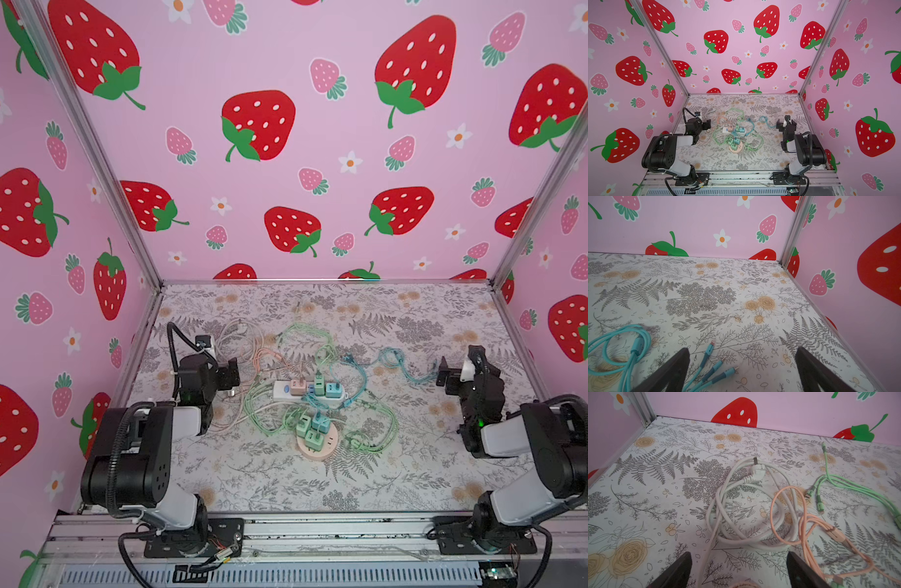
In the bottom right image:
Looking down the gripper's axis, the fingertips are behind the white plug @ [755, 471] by 14.0cm.
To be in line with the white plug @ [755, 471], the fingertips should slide 3.0cm right.
